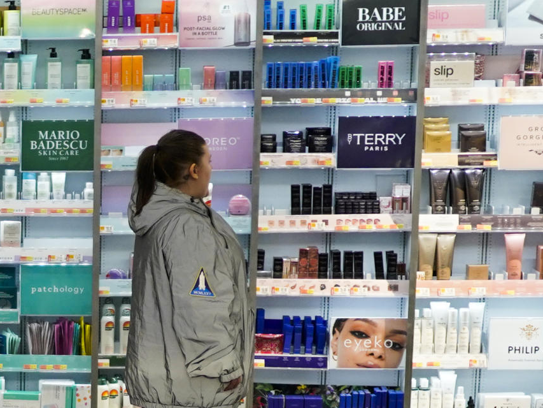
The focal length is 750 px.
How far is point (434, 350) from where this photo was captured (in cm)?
464

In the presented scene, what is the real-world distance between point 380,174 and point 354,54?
787 mm

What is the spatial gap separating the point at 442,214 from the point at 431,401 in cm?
118

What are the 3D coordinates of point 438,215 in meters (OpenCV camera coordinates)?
(1.00, 0.07, 4.53)

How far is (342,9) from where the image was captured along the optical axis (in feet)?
14.6

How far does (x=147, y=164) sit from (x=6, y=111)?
261cm

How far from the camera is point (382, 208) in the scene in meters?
4.61

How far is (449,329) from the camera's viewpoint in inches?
181

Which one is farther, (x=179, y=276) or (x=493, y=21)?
(x=493, y=21)

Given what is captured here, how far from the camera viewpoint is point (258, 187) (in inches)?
173

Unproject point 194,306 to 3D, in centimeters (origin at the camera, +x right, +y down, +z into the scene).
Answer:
(-25, 34, 246)

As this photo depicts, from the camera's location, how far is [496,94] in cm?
451

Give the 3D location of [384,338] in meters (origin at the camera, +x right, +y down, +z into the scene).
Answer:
(0.69, 0.83, 4.64)

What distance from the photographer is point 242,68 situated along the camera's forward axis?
4.83 m

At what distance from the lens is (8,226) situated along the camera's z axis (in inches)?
183

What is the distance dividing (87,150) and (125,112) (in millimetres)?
385

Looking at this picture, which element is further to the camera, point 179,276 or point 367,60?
point 367,60

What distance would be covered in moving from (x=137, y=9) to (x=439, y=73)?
6.40 feet

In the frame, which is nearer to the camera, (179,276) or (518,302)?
(179,276)

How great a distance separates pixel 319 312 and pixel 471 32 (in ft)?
6.56

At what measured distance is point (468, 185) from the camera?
4.57m
